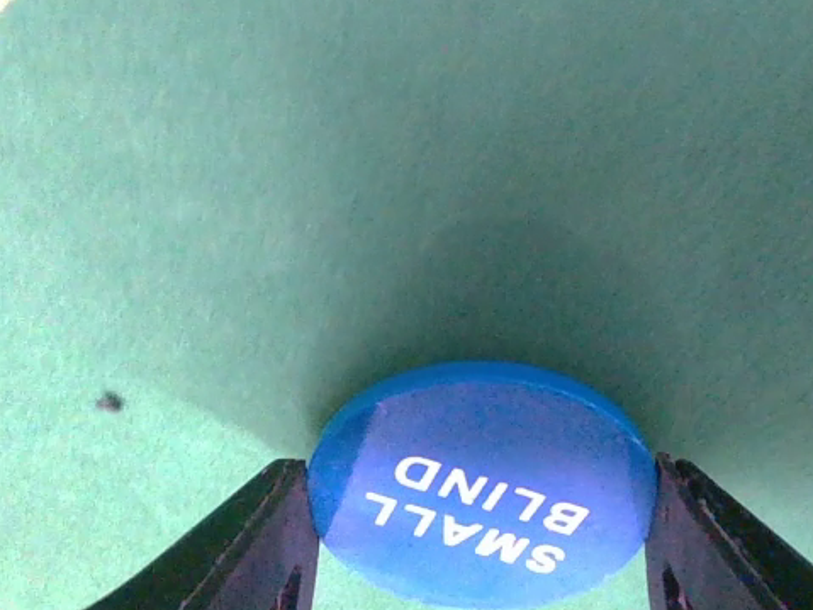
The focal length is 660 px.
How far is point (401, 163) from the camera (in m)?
0.079
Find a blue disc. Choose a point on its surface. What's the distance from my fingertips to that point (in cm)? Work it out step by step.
Where the fingertips would meet: pixel (482, 501), depth ≈ 9.5 cm
Blue disc: pixel (477, 486), depth ≈ 8.8 cm
Forward = object depth - fingertip depth = 8.8 - 9.5 = -0.7 cm
Right of the fingertips ≈ -0.1 cm
Down from the fingertips ≈ -0.4 cm
Distance = √(forward² + right² + down²) = √((-0.7)² + (-0.1)² + (-0.4)²) = 0.8 cm
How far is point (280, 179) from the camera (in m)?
0.081
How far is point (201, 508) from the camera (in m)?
0.110
